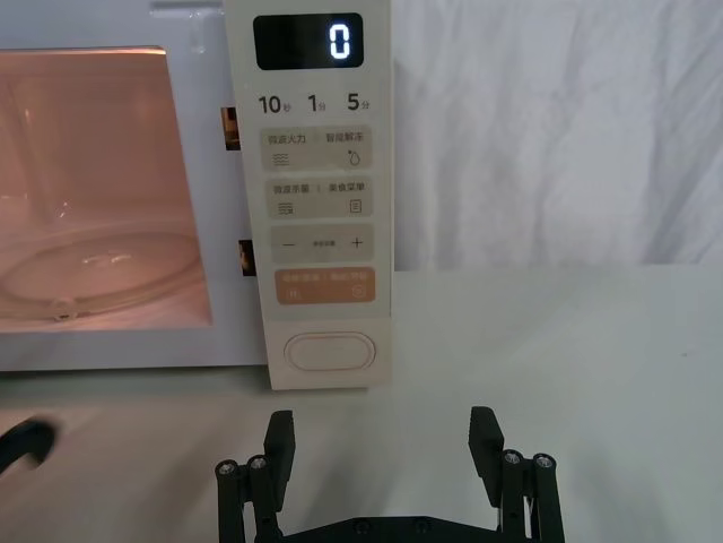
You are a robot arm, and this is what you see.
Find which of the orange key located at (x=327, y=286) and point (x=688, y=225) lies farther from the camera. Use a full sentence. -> Comparing the orange key located at (x=327, y=286) with point (x=688, y=225), the object at greater depth is point (x=688, y=225).
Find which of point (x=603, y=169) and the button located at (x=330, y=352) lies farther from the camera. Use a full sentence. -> Comparing point (x=603, y=169) with the button located at (x=330, y=352), the object at greater depth is point (x=603, y=169).
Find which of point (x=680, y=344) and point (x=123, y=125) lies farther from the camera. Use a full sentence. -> Comparing point (x=680, y=344) with point (x=123, y=125), the object at greater depth is point (x=123, y=125).
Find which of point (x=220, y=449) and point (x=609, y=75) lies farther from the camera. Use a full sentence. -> Comparing point (x=220, y=449) with point (x=609, y=75), the object at greater depth is point (x=609, y=75).
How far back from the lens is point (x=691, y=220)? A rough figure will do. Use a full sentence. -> From the lens, point (x=691, y=220) is about 0.55 m away.
